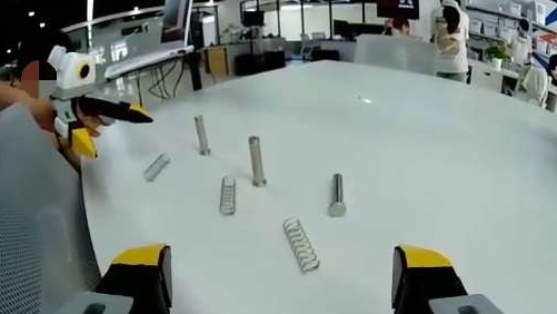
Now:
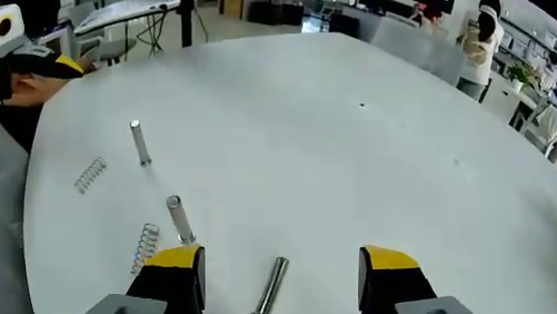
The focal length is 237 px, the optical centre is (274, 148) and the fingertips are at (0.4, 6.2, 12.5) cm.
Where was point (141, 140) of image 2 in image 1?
[203, 131]
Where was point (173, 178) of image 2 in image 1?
[232, 158]
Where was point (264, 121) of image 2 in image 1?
[288, 120]
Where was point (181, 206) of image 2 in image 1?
[258, 144]
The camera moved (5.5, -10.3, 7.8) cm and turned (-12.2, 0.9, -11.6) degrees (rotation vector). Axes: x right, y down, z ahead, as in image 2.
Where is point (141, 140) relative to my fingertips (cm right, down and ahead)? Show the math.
Match in image 1: (203, 131)
Lens distortion: large, but it has little effect on this depth
Without the rotation = (203, 131) rotated by (12.2, -0.9, 11.6) degrees = (206, 63)
Parallax in y = 63 - 140 = -77 px
Pixels from centre = 63 - 148 = -85 px
Depth = (focal length × move down - pixels from centre × move ahead) / parallax = (237 × (-10.3) - (-85) × 7.8) / (-77) = (-2441.1 - (-663)) / (-77) = -1778.1 / (-77) = 23.1 cm
Right of the camera ≈ -14.6 cm
Down from the camera ≈ -0.8 cm
Offset = (right, down, depth) - fingertips = (-14.6, -0.8, 23.1) - (0.4, 6.2, 12.5) = (-15.0, -7.0, 10.6) cm
Between the fingers? no
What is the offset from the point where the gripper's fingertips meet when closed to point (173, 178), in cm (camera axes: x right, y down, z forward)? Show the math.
Match in image 1: (232, 158)
Lens distortion: small
Without the rotation = (232, 158) rotated by (12.2, -0.9, 11.6) degrees = (231, 98)
Parallax in y = 98 - 178 = -80 px
Pixels from centre = 98 - 148 = -50 px
Depth = (focal length × move down - pixels from centre × move ahead) / parallax = (237 × (-10.3) - (-50) × 7.8) / (-80) = (-2441.1 - (-390)) / (-80) = -2051.1 / (-80) = 25.6 cm
Right of the camera ≈ -11.7 cm
Down from the camera ≈ 3.6 cm
Offset = (right, down, depth) - fingertips = (-11.7, 3.6, 25.6) - (0.4, 6.2, 12.5) = (-12.1, -2.6, 13.1) cm
Between the fingers? no
